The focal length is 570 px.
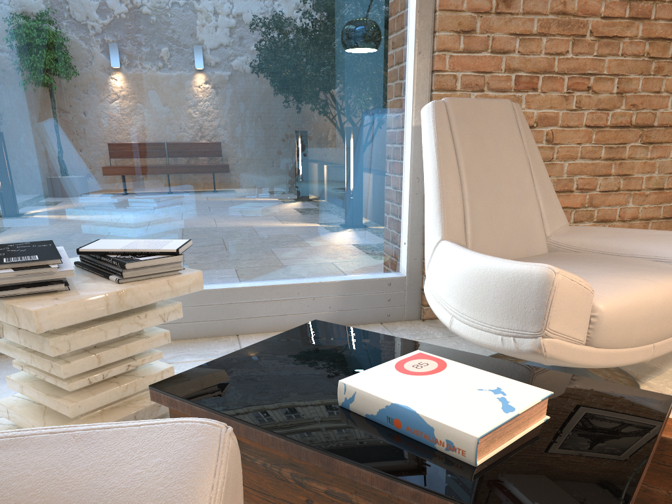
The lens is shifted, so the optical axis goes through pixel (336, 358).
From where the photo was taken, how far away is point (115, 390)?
1.58 meters

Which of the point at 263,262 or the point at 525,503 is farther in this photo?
the point at 263,262

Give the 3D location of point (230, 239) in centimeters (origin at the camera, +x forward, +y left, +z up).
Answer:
(256, 47, 53)

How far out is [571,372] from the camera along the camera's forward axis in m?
2.02

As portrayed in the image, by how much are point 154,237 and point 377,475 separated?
1.90 meters

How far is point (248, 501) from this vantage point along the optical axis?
1.22m

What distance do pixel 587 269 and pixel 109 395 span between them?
1536 mm

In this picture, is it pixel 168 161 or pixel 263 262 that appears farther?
pixel 263 262

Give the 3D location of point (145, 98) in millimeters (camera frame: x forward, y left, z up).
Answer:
(2288, 762, 1042)

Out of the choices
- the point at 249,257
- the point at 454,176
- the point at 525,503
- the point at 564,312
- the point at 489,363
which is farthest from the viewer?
the point at 249,257

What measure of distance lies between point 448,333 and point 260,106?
1286 mm

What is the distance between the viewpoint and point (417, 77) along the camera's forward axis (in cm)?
245

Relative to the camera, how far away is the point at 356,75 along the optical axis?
245 cm

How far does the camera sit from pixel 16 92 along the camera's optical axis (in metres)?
2.18

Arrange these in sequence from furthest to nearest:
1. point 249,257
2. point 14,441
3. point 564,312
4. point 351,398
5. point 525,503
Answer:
point 249,257 > point 564,312 > point 351,398 > point 525,503 > point 14,441

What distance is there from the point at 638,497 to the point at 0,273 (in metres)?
1.49

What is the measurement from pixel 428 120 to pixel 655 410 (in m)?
1.43

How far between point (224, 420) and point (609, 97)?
8.23 feet

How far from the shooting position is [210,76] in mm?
2317

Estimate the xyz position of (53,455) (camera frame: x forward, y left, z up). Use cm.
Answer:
(66, 33, -11)

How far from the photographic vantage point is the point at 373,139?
2.56 meters

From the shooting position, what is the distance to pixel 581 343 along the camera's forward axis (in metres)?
1.60

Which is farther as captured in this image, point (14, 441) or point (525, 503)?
point (525, 503)
